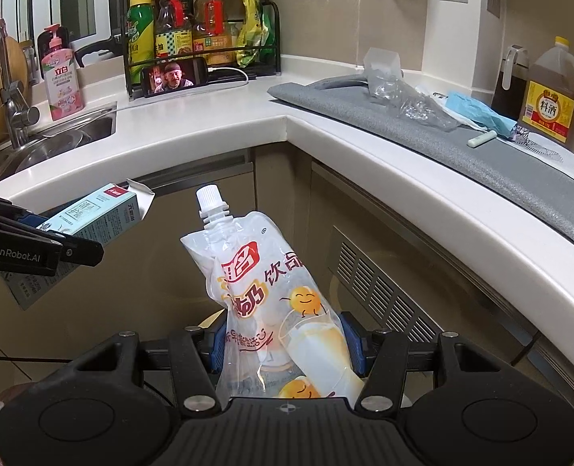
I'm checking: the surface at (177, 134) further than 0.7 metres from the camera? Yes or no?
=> no
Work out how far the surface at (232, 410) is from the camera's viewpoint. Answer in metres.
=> 0.053 metres
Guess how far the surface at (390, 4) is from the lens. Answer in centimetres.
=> 48.1 centimetres
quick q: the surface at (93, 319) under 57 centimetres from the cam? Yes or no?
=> yes
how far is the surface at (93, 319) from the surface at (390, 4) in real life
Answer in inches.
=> 33.0 inches
